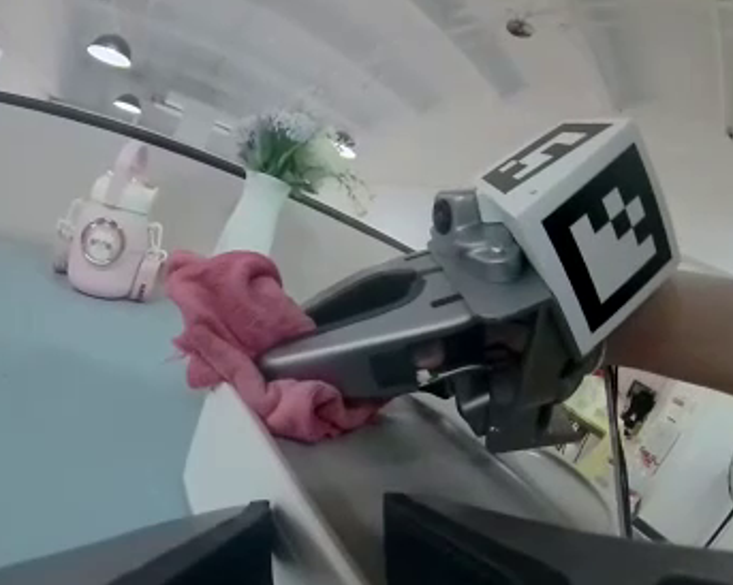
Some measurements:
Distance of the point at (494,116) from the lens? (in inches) 150.1 in
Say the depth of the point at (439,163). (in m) 4.364 m
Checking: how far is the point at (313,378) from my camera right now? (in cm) 13.7 cm
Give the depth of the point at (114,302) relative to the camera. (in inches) 13.8 in
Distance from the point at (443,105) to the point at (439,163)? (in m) 0.870 m
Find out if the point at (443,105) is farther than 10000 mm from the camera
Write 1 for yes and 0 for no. 0
